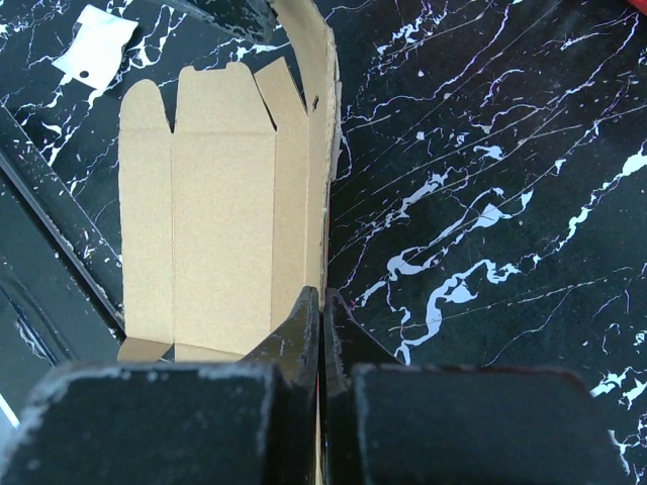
1. Need depth of the box at (x=217, y=202) from the camera. In cm, please. Leave out the unit.
30.8
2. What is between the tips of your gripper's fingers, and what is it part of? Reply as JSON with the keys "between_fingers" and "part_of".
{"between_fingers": "edge of a cardboard panel", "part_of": "opened cardboard box"}
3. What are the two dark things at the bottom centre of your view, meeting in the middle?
They are the fingers of your gripper.
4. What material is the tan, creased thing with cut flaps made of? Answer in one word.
Cardboard
5. In the actual world, the box at (x=217, y=202) is how far from pixel (x=66, y=336)? In cm, please. Leave out the unit.
18.8
